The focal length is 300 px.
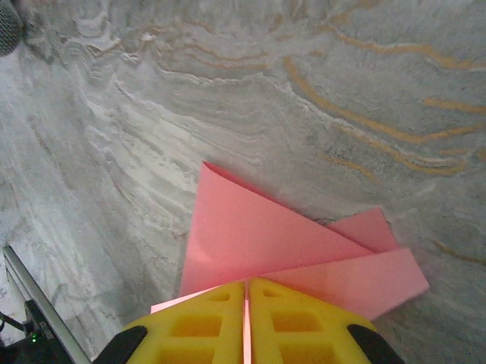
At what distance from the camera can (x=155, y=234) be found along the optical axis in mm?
154

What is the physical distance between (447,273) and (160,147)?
4.63 inches

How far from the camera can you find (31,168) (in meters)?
0.322

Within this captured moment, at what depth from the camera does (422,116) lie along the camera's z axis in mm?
65

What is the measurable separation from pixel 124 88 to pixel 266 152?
99 mm

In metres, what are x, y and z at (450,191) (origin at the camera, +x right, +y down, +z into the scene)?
(0.044, 0.002, 0.063)

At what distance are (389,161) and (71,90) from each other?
8.38 inches

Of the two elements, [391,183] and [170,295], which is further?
[170,295]

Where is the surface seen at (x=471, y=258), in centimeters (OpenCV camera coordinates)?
(4.8, 1.6, 6.2)

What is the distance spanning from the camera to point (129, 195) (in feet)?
0.549

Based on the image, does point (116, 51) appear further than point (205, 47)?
Yes

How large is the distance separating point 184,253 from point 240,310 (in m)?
0.071

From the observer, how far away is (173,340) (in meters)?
0.060

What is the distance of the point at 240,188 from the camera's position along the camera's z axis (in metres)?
0.103

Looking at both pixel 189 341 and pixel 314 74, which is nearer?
pixel 189 341

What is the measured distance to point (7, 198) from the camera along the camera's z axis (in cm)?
45.9

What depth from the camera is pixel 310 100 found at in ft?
0.270
